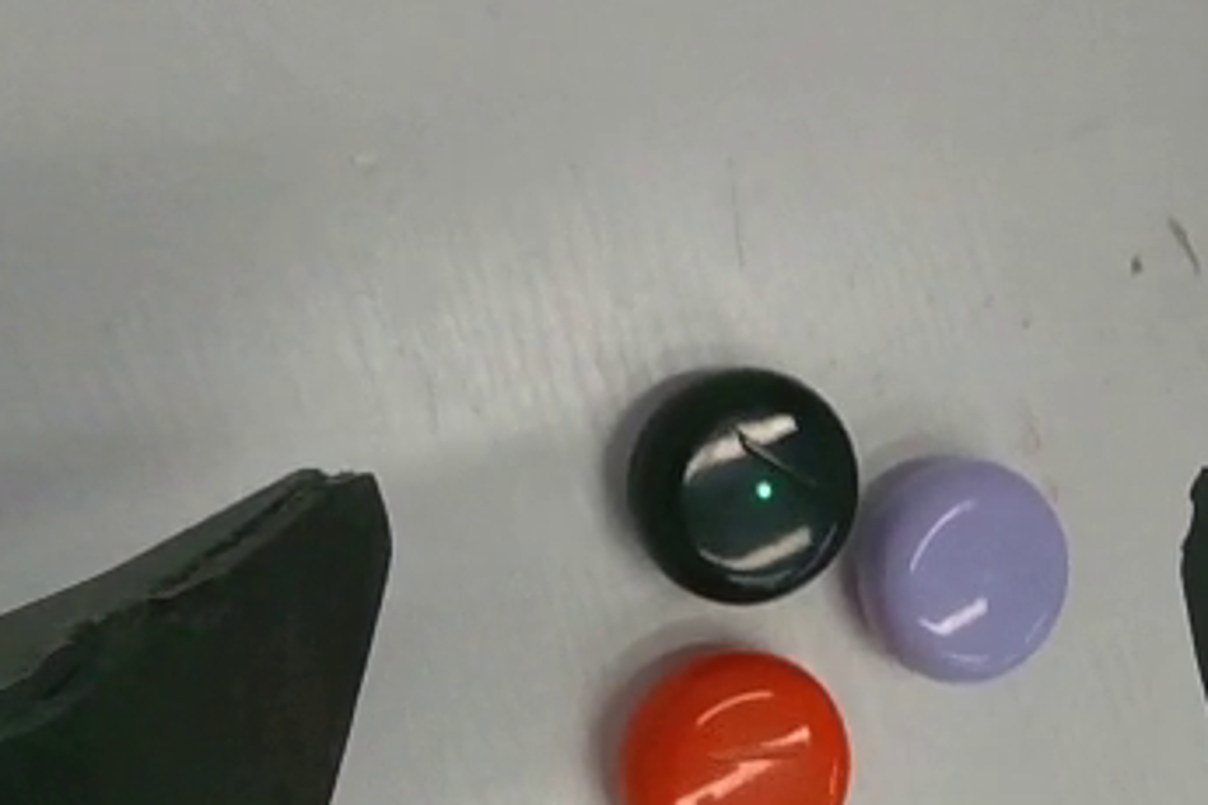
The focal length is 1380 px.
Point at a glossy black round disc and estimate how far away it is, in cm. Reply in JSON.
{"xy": [747, 467], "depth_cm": 27.8}
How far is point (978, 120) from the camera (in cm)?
32.5
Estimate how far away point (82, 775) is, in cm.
8.9
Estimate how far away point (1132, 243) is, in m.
0.34
